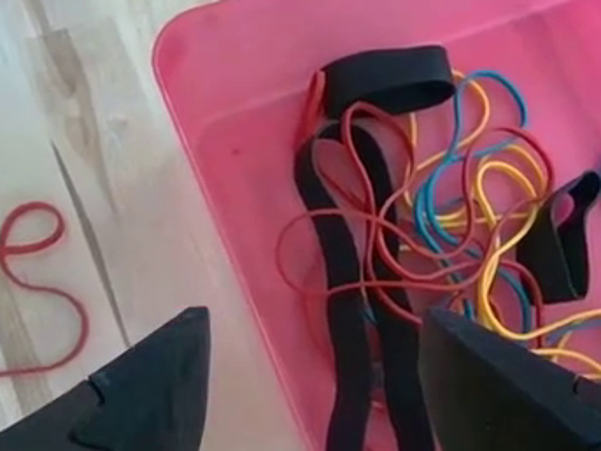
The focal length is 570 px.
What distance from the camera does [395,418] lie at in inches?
8.39

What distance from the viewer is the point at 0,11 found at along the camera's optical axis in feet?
0.816

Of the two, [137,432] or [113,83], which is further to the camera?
[113,83]

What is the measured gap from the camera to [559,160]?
26.6cm

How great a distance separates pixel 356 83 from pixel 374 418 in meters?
0.135

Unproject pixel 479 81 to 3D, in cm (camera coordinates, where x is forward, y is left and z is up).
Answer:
(27.0, -8.3, 6.7)

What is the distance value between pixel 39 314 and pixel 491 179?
7.80 inches

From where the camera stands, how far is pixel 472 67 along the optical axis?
10.71 inches

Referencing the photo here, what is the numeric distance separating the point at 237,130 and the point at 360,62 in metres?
0.059

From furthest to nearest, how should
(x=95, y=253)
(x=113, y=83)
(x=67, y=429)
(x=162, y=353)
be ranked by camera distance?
(x=113, y=83) → (x=95, y=253) → (x=162, y=353) → (x=67, y=429)

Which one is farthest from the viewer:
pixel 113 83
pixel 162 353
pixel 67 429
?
pixel 113 83

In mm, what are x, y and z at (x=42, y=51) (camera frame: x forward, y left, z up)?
(246, 113, 76)

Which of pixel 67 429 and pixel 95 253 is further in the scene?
pixel 95 253

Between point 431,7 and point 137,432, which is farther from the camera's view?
point 431,7

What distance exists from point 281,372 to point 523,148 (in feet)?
0.485

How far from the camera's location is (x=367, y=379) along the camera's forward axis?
21.0cm

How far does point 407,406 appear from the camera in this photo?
212 millimetres

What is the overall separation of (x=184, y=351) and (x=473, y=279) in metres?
0.164

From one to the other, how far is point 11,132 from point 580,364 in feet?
0.841

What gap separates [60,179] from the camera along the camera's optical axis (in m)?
0.233

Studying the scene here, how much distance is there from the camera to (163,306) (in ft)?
0.739

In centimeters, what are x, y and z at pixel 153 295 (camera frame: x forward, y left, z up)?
(22.6, 5.9, -2.8)

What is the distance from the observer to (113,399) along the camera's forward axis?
67 millimetres
